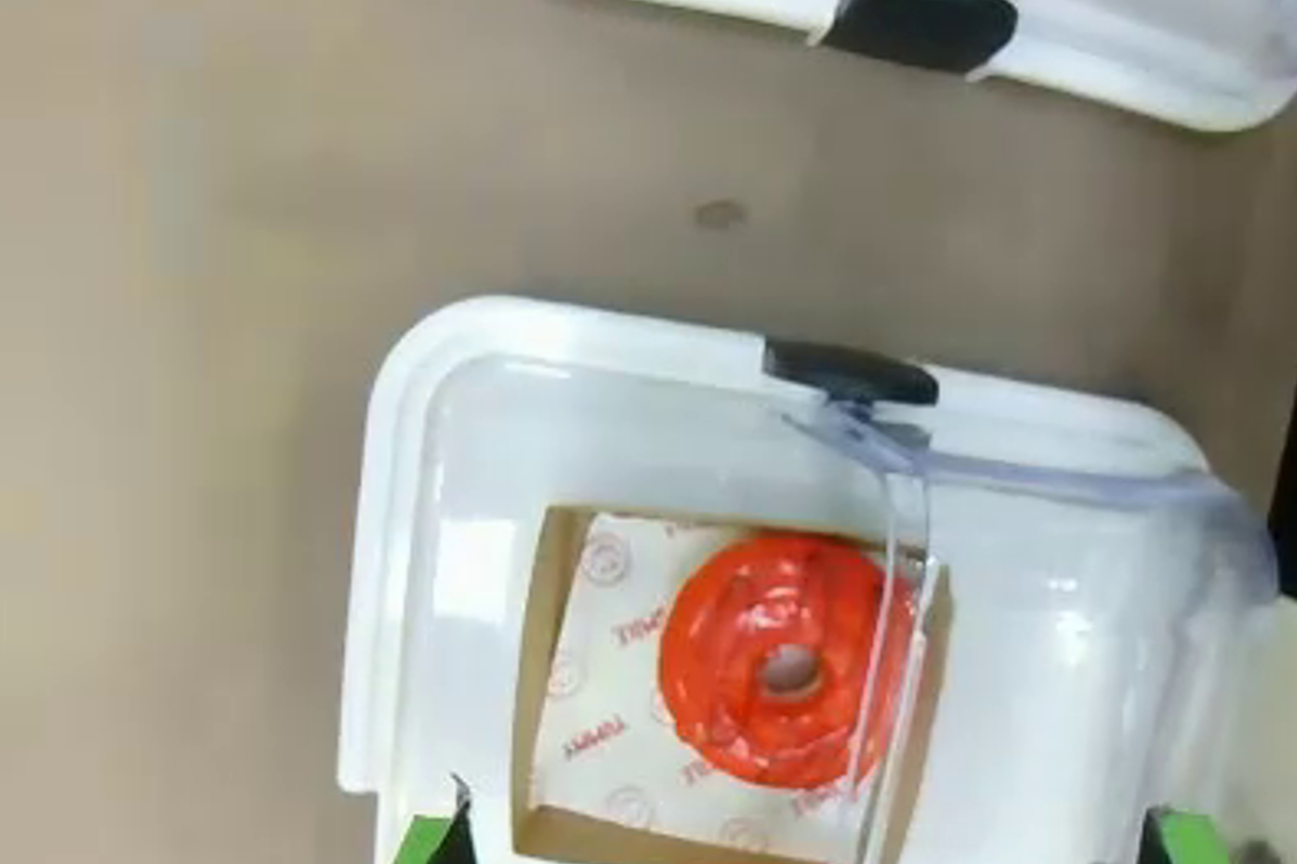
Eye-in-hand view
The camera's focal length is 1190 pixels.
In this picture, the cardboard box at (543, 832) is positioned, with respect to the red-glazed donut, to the left.
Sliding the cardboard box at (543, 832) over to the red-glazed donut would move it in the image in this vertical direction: up.
